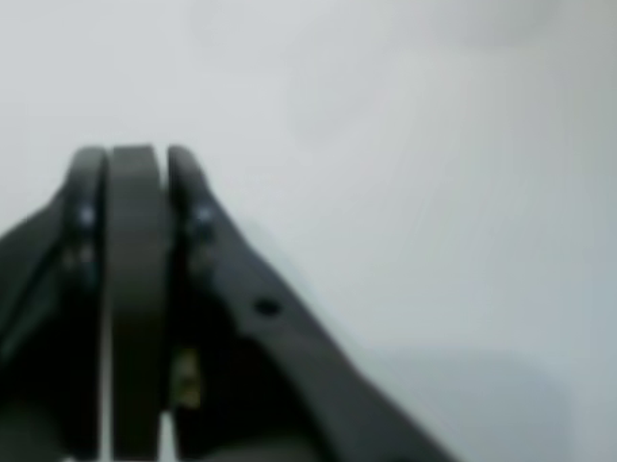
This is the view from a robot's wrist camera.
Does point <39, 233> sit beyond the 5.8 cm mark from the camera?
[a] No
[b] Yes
[b]
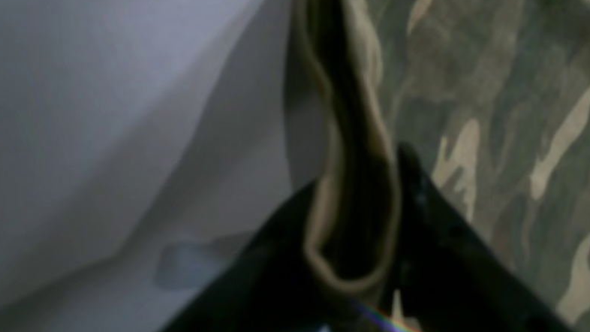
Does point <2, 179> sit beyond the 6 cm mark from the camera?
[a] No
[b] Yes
[b]
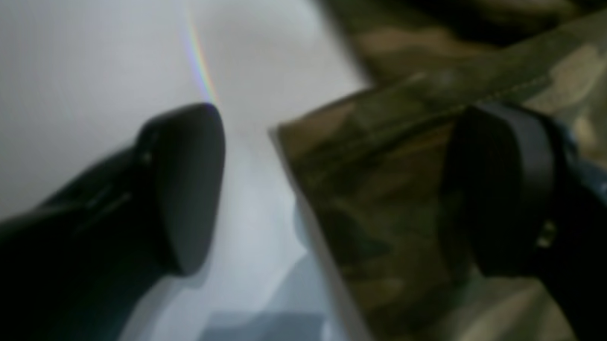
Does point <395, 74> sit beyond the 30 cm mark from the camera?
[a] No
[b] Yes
[a]
